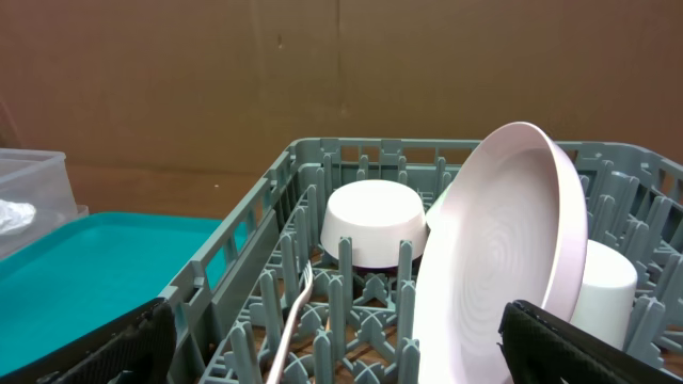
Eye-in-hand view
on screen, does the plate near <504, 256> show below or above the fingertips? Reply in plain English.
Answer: The plate near <504, 256> appears above the fingertips in the picture.
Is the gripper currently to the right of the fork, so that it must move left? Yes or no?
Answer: Yes
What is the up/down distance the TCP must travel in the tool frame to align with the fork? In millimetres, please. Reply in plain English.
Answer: The TCP, moving up or down in the tool frame to center on the fork, needs to go 148 millimeters down.
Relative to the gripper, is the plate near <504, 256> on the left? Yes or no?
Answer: No
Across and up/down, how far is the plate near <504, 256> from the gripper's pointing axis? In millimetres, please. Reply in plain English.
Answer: In gripper coordinates, pointing the fingers straight at the plate near <504, 256> calls for a shift of 114 millimeters right and 70 millimeters down.
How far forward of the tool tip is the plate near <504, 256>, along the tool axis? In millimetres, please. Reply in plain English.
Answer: Along the tool axis, the plate near <504, 256> sits beyond the tool tip by 127 millimeters.
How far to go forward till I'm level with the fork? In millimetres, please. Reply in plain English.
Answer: The approach-axis offset between the TCP and the fork is 110 millimeters.
